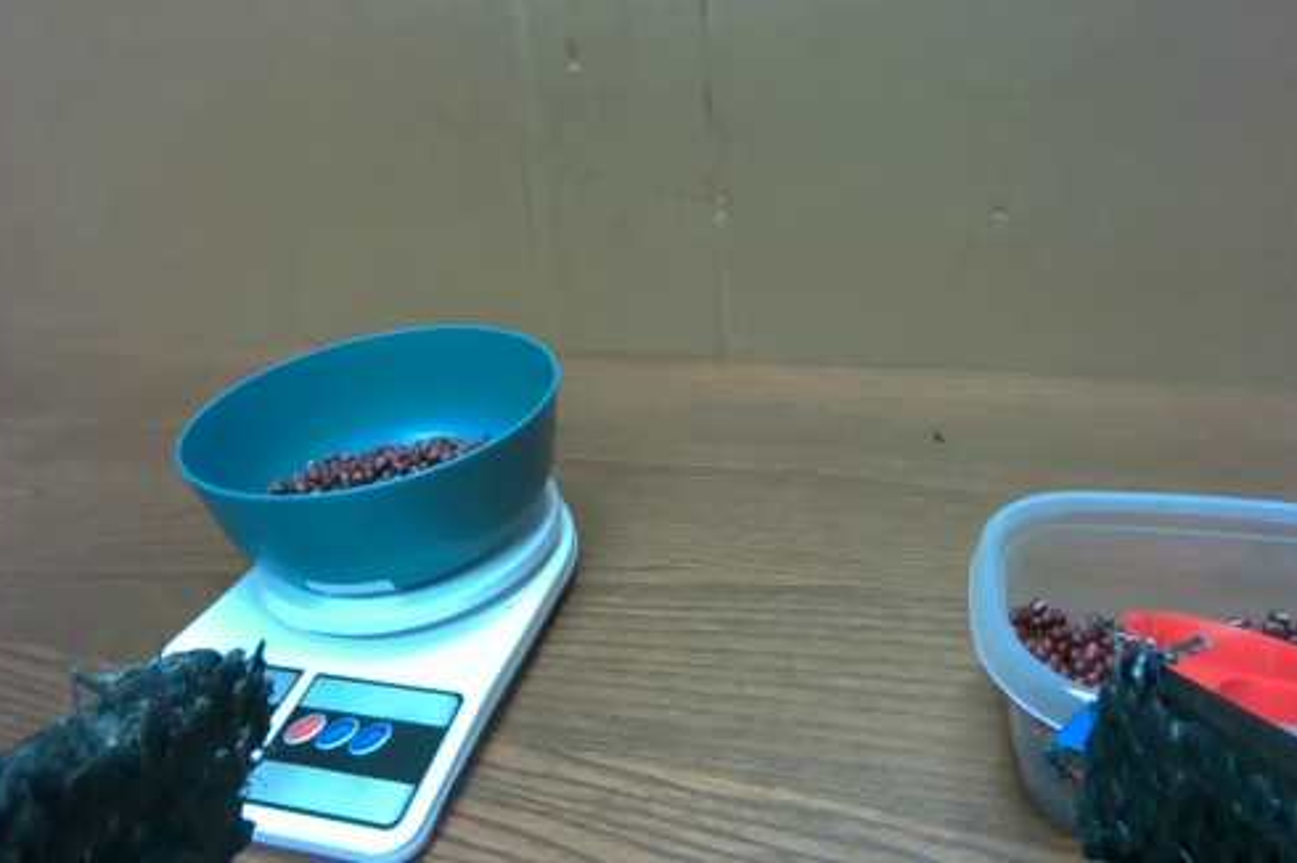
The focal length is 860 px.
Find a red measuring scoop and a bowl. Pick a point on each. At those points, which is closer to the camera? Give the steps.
Red measuring scoop: at (1277, 679), depth ≈ 26.5 cm
Bowl: at (430, 382), depth ≈ 46.3 cm
Compare the depths: 26.5 < 46.3
Closer: red measuring scoop
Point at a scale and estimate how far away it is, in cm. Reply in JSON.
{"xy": [393, 663], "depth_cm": 34.5}
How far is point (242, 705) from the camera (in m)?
0.09
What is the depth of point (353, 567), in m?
0.34
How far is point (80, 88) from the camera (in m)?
0.73
